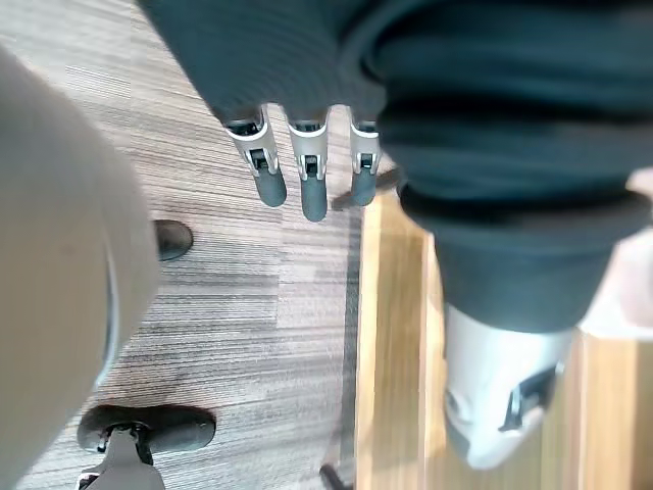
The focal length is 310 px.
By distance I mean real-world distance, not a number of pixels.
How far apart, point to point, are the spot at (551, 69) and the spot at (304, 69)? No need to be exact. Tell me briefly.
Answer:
It's about 2 inches.
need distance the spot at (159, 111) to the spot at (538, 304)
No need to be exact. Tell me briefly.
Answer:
Around 23 inches.
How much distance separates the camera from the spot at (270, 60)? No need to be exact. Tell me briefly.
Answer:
It's roughly 3 inches from the lens.
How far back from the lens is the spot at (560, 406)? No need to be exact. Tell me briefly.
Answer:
Looks like 9 inches.
